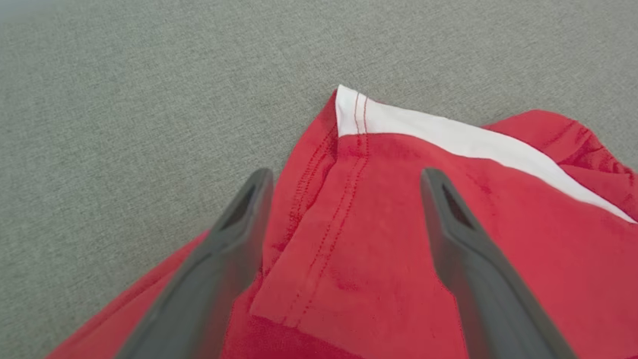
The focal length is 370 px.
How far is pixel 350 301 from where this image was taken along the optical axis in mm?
162

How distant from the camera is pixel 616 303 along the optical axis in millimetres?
180

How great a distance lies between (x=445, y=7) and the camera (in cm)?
27.7

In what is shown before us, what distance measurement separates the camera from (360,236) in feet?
0.57

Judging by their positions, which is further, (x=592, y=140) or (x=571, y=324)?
(x=592, y=140)

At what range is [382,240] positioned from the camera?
173 mm

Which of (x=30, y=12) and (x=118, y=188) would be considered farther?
(x=30, y=12)

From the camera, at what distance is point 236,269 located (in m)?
0.08

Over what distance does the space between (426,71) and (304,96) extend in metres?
0.09

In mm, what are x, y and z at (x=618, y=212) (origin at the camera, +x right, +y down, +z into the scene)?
(172, 20, 202)

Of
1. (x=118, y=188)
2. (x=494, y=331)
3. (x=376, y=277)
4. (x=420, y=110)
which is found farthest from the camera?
(x=420, y=110)

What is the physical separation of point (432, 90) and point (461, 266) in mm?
190

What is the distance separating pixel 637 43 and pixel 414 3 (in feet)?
0.70

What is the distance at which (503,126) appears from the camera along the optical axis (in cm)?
22.4

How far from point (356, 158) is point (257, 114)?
0.221ft

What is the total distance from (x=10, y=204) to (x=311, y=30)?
0.647 ft

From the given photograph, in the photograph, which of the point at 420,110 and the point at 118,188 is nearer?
the point at 118,188

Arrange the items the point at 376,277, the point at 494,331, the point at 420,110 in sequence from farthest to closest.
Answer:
the point at 420,110, the point at 376,277, the point at 494,331

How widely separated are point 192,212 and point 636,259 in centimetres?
23.5

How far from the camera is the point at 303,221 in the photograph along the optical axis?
0.18 metres

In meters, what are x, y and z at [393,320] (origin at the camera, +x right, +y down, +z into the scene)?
(0.031, 0.059, 0.161)

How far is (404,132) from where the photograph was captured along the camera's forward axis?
198 millimetres

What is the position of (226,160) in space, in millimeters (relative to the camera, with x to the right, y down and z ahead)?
(-51, -11, 207)
